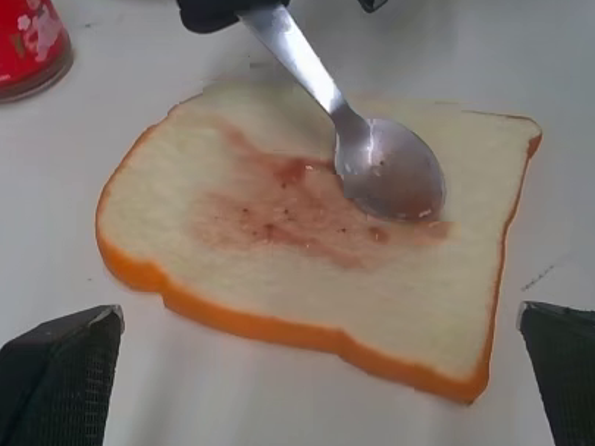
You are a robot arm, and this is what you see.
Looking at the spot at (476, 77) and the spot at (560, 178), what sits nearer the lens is the spot at (560, 178).
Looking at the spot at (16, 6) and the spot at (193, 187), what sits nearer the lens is the spot at (193, 187).
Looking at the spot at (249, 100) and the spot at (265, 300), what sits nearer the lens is the spot at (265, 300).
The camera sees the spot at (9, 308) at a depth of 185 mm.
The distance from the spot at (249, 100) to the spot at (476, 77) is 93 mm.
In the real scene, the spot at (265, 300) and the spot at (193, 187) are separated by 53 mm, point to point.
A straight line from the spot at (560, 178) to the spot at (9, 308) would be 190 mm long.
